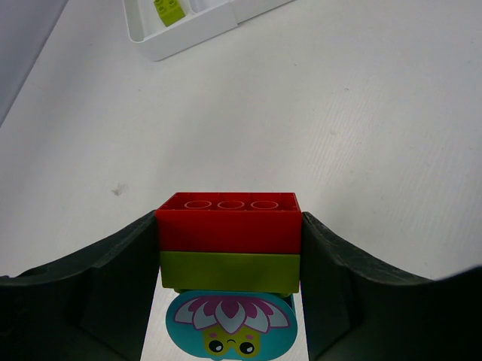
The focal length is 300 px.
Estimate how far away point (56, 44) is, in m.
0.466
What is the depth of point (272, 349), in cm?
13.5
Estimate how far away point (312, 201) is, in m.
0.314
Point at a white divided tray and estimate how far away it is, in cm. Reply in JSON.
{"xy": [209, 18], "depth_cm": 35.6}
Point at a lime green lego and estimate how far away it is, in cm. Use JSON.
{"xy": [243, 272], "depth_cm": 13.0}
